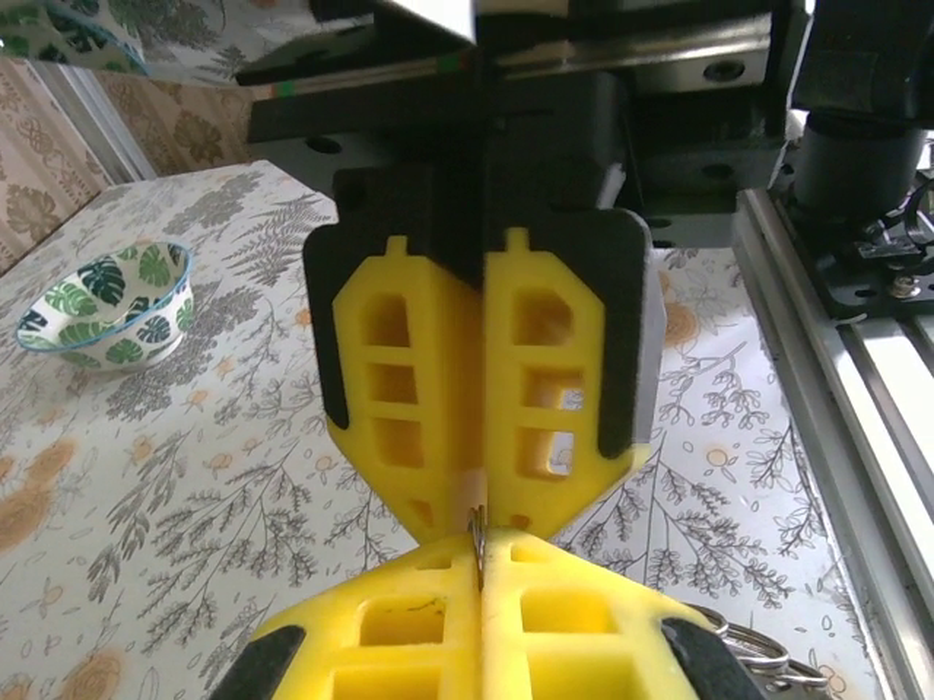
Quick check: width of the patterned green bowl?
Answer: 119 millimeters.
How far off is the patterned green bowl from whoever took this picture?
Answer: 366 millimeters.
